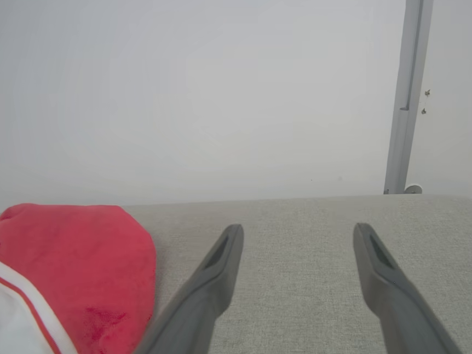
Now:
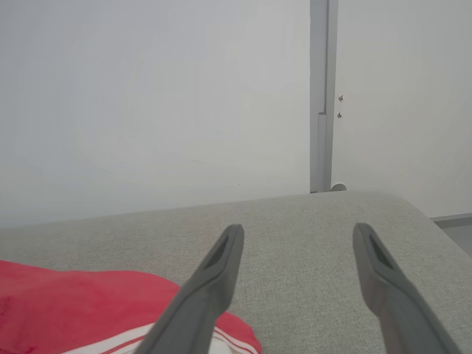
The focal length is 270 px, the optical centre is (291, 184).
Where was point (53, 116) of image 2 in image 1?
[148, 106]
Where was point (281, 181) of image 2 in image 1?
[353, 179]
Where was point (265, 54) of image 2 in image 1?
[350, 46]
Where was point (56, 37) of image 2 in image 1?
[155, 32]
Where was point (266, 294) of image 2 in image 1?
[354, 300]
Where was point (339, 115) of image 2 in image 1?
[423, 111]
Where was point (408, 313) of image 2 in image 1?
on the gripper
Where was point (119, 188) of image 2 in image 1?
[199, 175]
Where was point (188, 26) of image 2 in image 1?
[275, 18]
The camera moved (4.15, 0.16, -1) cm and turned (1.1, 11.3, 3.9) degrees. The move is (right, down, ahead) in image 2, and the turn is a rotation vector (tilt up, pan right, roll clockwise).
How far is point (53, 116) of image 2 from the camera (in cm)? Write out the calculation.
Same point in image 1: (148, 106)
Lens distortion: too large to triangulate
Depth ≈ 47.8 cm
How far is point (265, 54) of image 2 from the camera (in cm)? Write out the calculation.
Same point in image 1: (350, 46)
Lens distortion: small
Corrected for the turn = (350, 46) rotated by (-1.1, -11.3, -3.9) degrees = (287, 53)
Disparity in x = 287 − 265 = 22 px
Pixels from centre = 287 − 291 = -4 px
Depth = (focal length × move right − pixels from centre × move ahead) ÷ disparity = (270 × 4.15 − (-4) × (-1)) ÷ 22 = (1120.5 − 4) ÷ 22 = 1116.5 ÷ 22 = 50.8 cm
